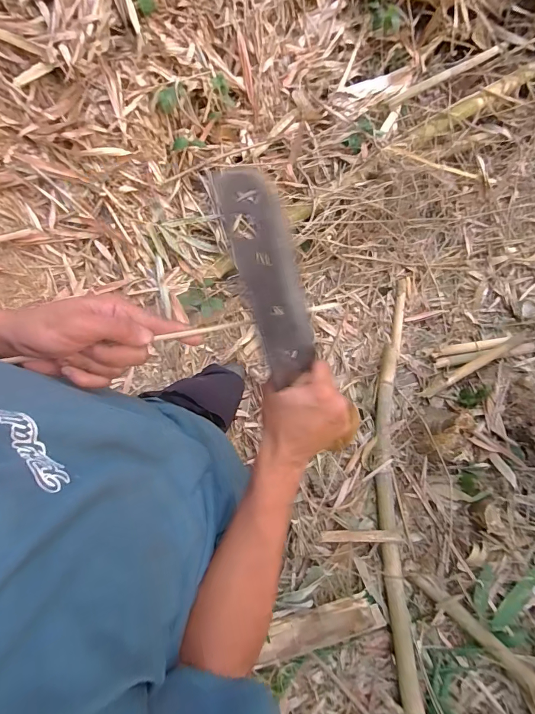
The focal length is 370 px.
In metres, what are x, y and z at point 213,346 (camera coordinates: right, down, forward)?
(-0.205, -0.045, 1.478)

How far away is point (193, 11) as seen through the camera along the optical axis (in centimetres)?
130.1

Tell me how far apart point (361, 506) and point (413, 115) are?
1.697 meters

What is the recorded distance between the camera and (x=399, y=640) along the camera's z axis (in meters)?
1.224

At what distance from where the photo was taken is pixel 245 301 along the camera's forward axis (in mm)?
1465

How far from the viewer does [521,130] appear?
1784mm

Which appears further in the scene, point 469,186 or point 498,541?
point 469,186

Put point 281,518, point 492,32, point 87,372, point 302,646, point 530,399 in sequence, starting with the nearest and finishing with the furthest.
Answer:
point 87,372, point 281,518, point 302,646, point 530,399, point 492,32

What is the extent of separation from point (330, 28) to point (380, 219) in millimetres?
876

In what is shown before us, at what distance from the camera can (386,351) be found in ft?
4.923

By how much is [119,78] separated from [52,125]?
25.6 centimetres

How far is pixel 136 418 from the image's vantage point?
13.23 inches

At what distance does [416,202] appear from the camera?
164.1 cm

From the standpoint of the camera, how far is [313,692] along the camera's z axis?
1.191 metres

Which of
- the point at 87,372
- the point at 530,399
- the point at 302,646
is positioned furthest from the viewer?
the point at 530,399

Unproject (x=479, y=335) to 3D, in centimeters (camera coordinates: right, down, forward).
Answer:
(93.6, -9.9, 160.2)

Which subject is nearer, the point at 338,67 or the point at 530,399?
the point at 530,399

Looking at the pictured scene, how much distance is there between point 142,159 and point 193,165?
18.1cm

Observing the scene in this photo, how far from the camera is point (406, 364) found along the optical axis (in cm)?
156.9

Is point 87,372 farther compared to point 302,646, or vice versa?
point 302,646

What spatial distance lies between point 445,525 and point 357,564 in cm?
34.9

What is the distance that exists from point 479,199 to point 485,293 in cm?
46.9

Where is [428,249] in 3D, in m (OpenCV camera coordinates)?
(0.748, -0.499, 1.678)
